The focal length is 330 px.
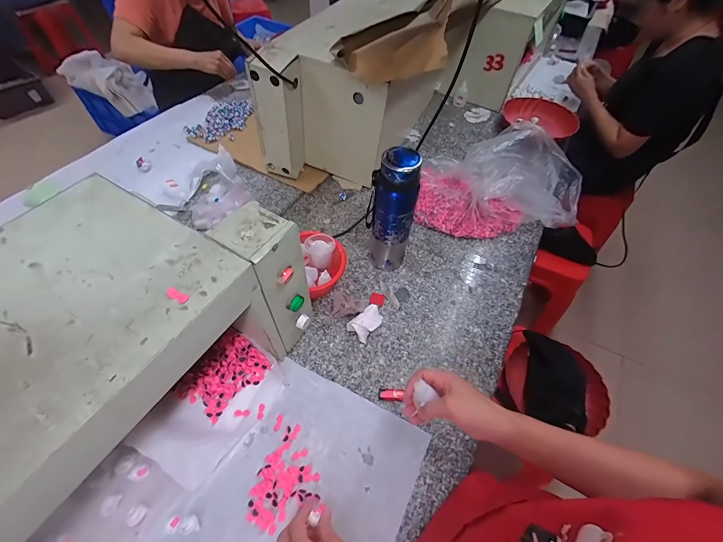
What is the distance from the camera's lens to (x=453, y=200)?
0.817 meters

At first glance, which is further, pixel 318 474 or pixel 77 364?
pixel 318 474

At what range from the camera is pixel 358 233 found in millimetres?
814

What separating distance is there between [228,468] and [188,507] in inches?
2.56

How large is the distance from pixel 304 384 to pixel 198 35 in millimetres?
1374

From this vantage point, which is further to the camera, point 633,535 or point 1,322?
point 1,322

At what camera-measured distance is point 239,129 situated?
103.4 cm

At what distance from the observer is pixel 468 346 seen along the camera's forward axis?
648 mm

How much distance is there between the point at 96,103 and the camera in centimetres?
213.0

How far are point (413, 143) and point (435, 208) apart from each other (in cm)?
35.0

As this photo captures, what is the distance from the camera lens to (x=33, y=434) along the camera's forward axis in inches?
10.72

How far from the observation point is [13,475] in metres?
0.256

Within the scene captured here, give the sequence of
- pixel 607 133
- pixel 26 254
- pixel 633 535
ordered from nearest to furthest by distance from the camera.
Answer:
1. pixel 633 535
2. pixel 26 254
3. pixel 607 133

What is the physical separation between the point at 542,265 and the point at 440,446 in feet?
2.565

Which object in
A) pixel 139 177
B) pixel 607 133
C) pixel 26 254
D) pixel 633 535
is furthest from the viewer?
pixel 607 133

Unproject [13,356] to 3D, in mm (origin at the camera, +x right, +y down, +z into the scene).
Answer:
(-328, 80, 308)

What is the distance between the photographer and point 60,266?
0.371 meters

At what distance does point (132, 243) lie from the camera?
1.295ft

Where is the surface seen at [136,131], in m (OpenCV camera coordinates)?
(-0.707, -0.438, 1.026)

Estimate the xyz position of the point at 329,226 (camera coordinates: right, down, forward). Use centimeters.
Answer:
(-7.9, -11.1, 82.1)

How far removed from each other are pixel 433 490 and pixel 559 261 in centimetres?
89.5

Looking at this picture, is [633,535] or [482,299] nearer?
[633,535]

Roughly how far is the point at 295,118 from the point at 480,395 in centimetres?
71.5
